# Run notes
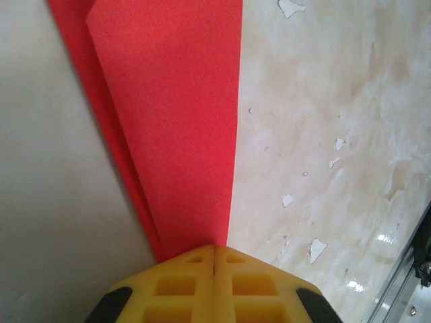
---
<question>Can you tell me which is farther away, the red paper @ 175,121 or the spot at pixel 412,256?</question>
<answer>The spot at pixel 412,256</answer>
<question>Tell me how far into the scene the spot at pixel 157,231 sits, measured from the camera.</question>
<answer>7.7 cm</answer>
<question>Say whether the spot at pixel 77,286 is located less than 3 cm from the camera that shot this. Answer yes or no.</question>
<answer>No</answer>
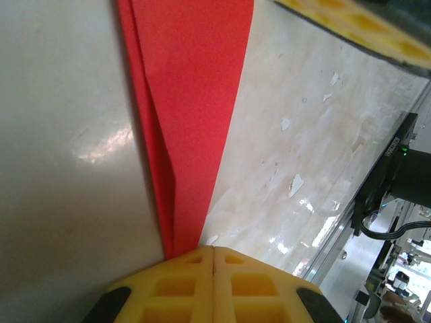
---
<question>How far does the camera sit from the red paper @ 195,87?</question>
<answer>6.5 cm</answer>
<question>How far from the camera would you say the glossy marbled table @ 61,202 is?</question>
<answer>5.2 cm</answer>
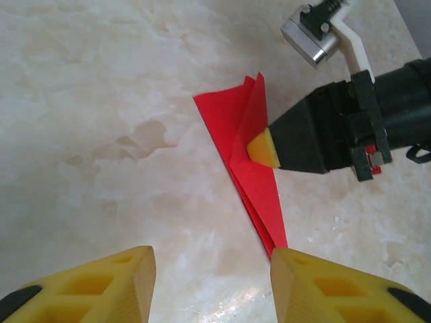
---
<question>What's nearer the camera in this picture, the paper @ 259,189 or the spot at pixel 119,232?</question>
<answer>The spot at pixel 119,232</answer>
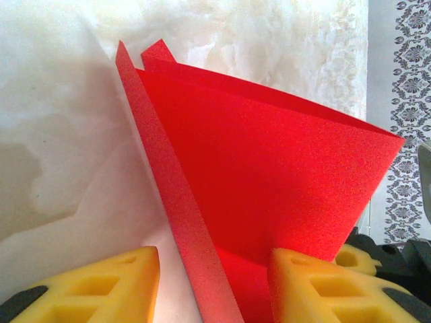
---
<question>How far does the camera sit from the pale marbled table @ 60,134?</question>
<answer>7.4 cm</answer>
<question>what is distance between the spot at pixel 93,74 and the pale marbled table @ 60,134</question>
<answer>2.1 cm</answer>
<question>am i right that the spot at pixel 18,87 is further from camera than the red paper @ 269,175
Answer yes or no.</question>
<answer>No</answer>
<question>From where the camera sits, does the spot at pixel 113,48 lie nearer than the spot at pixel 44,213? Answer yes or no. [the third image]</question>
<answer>No</answer>
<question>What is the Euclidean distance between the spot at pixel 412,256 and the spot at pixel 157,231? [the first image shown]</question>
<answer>27.6 cm</answer>
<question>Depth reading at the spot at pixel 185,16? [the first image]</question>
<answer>7.0 cm</answer>
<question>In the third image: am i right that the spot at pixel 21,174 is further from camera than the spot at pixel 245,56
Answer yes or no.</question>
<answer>No</answer>
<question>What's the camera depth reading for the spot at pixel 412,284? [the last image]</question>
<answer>12.3 cm</answer>
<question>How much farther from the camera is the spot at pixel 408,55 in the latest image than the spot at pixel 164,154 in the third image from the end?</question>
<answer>44.7 cm</answer>
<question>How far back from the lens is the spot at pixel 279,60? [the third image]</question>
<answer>30.4 cm</answer>
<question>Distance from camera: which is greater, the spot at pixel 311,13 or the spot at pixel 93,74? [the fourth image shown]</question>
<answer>The spot at pixel 311,13</answer>
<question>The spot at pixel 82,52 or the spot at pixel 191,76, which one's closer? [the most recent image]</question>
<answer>The spot at pixel 82,52</answer>
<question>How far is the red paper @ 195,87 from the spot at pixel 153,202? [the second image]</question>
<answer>3.1 cm</answer>
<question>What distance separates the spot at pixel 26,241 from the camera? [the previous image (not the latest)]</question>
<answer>15.2 cm</answer>
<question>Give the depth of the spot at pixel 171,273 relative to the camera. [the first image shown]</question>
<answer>7.2 cm</answer>
